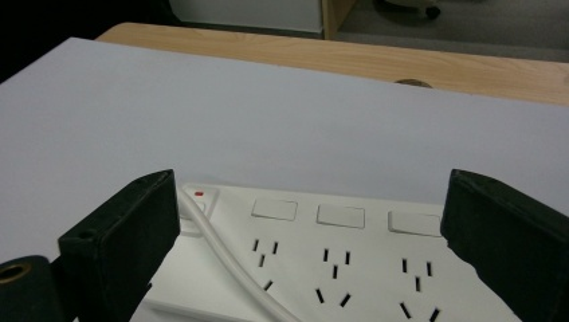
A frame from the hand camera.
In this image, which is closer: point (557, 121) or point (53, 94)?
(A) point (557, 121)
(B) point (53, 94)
A
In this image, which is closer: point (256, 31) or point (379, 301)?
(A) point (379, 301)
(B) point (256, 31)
A
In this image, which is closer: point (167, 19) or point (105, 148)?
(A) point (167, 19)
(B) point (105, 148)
B
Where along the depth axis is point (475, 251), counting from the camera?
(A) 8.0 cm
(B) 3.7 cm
A
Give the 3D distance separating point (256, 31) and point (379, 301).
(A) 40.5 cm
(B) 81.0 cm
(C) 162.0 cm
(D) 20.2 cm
C
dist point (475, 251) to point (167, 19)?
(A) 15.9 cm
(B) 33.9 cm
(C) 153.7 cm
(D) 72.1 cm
C
